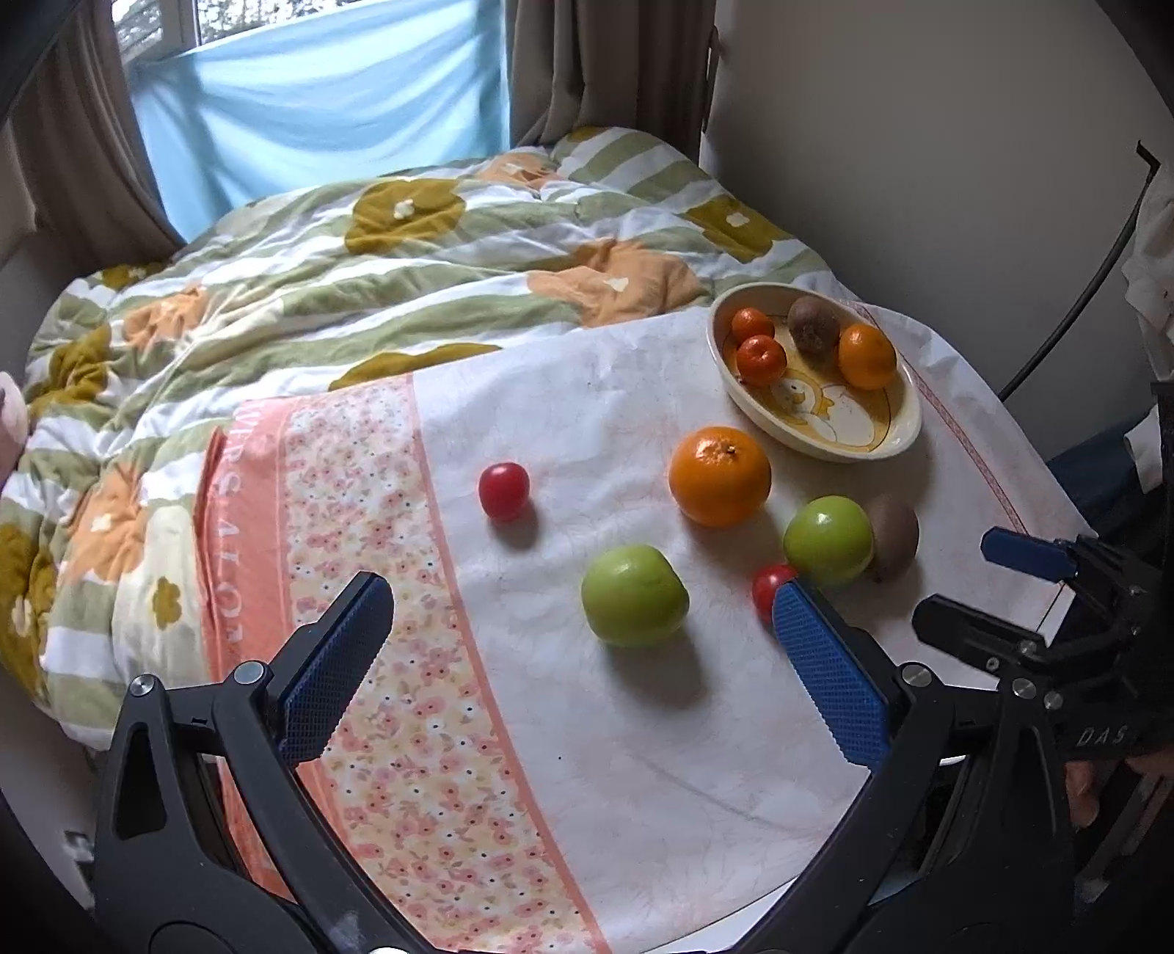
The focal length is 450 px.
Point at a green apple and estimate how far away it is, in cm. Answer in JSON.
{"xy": [633, 597], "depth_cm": 19.6}
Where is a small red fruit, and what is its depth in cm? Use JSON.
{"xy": [503, 488], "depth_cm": 25.3}
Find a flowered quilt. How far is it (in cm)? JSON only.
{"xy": [344, 282], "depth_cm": 65.2}
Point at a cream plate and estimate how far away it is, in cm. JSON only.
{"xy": [813, 412], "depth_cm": 32.2}
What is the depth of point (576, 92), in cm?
89.7
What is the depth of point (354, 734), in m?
0.182
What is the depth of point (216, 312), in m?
0.625
